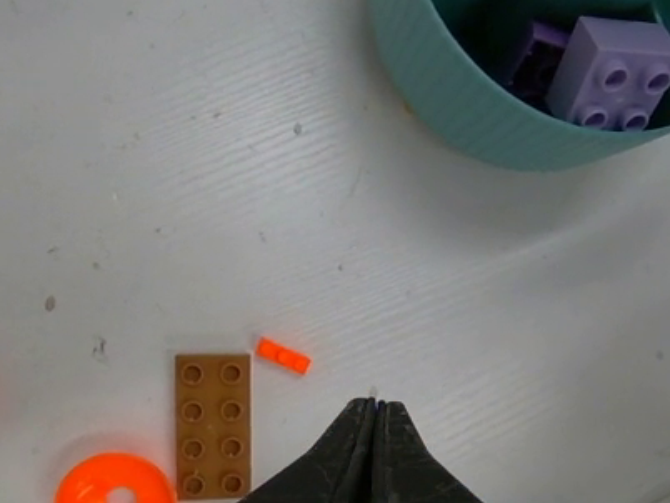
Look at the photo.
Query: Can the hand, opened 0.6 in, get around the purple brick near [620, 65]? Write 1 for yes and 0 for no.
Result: 0
